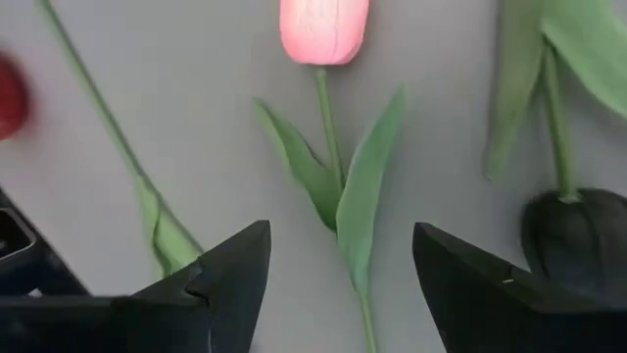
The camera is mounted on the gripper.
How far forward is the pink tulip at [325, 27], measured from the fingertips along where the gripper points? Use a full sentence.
The along-axis distance from the fingertips to the pink tulip at [325, 27] works out to 3.5 centimetres.
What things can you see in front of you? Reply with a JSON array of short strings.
["pink tulip with green leaves", "green stem with leaves on the left", "dark flower with green stem and leaves on the right", "round red object at the left edge", "black object at the lower left", "gripper fingers", "grey surface"]
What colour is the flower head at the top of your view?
The flower head at the top is pink.
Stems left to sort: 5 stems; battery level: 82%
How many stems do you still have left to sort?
I have 5 stems left to sort.
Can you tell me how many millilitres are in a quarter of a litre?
250 millilitres
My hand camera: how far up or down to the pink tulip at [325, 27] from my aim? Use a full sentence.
Viewed through the wrist-mounted camera, the pink tulip at [325, 27] is displaced vertically from the gripper's boresight by 6.7 centimetres up.
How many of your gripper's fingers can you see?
I can see two of my gripper's fingers.
